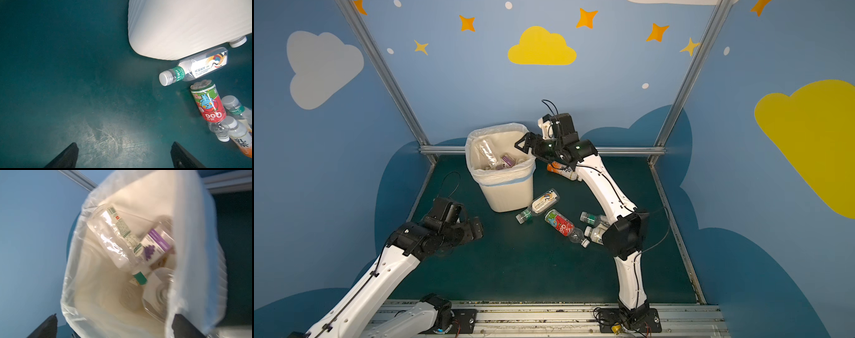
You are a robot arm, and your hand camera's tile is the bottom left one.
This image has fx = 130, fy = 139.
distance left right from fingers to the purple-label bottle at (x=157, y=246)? It comes to 3.7 inches to the right.
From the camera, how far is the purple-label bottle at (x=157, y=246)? Depth: 10.8 inches.
